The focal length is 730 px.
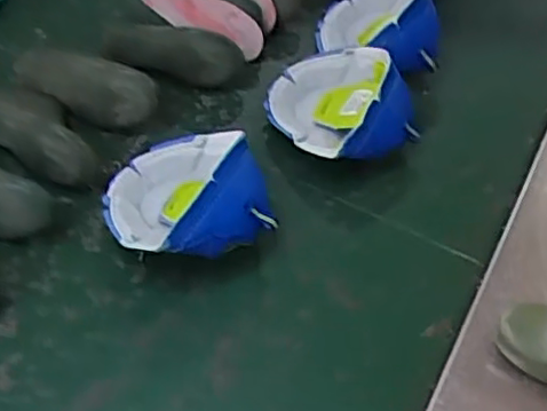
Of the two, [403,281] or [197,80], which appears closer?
[403,281]

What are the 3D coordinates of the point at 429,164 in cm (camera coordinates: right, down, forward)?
(14.5, -3.8, 67.7)

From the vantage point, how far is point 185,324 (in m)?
0.570

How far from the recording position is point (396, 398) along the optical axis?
1.776 feet

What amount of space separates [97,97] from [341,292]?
0.913 ft

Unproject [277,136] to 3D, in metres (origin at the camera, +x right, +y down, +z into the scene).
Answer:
(0.004, -0.063, 0.679)

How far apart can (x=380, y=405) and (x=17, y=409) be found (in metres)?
0.258

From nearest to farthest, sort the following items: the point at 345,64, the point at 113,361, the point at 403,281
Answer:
the point at 113,361 < the point at 403,281 < the point at 345,64

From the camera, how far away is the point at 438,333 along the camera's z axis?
1.866 ft

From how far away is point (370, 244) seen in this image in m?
0.625

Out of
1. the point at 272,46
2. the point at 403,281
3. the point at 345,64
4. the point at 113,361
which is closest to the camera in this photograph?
the point at 113,361

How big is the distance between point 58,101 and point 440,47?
37.8 centimetres

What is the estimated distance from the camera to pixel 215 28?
75.8 centimetres

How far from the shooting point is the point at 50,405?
20.47 inches

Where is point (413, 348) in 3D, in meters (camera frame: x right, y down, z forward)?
(0.109, 0.112, 0.568)

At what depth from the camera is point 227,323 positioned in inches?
22.70

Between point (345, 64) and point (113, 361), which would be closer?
point (113, 361)

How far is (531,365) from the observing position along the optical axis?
51.6 cm

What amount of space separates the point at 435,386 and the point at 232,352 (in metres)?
0.154

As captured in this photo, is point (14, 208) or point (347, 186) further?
point (347, 186)

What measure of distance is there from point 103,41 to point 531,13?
0.511m

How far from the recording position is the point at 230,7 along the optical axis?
28.89 inches

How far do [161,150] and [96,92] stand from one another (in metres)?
0.083
